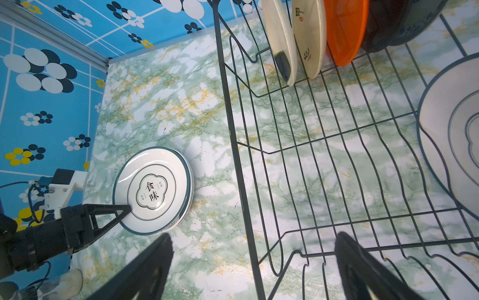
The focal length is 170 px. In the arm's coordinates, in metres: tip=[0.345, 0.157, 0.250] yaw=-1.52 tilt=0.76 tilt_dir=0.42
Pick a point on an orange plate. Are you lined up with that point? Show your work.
Orange plate: at (348, 41)
Going straight down, the gripper lands at: (291, 206)
Offset right in the image ≈ 0.103 m
Offset up in the image ≈ 0.232 m
Image right, in the arm's axes = (cos(yaw), sin(yaw)) = (cos(-1.52), sin(-1.52)) = (0.051, -0.999)
Image up, in the arm's axes = (-sin(yaw), cos(yaw)) = (0.999, 0.051)
Move = offset right · image right + offset up · image up = 0.103 · (0.051, -0.999) + 0.232 · (0.999, 0.051) = (0.237, -0.091) m
Goal = tip + move = (0.345, 0.157) + (0.237, -0.091) = (0.582, 0.066) m
Distance to move = √(0.237² + (-0.091)²) = 0.254 m
Lined up (within 0.02 m)? 0.254 ≥ 0.02, so no
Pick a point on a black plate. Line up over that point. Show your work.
Black plate: at (395, 15)
Going straight down, the gripper lands at: (291, 206)
Offset right in the image ≈ 0.155 m
Offset up in the image ≈ 0.239 m
Image right, in the arm's axes = (cos(yaw), sin(yaw)) = (cos(-1.52), sin(-1.52)) = (0.051, -0.999)
Image up, in the arm's axes = (-sin(yaw), cos(yaw)) = (0.999, 0.051)
Move = offset right · image right + offset up · image up = 0.155 · (0.051, -0.999) + 0.239 · (0.999, 0.051) = (0.247, -0.143) m
Goal = tip + move = (0.345, 0.157) + (0.247, -0.143) = (0.592, 0.014) m
Distance to move = √(0.247² + (-0.143)²) = 0.285 m
Lined up before moving (within 0.02 m)? 0.285 ≥ 0.02, so no
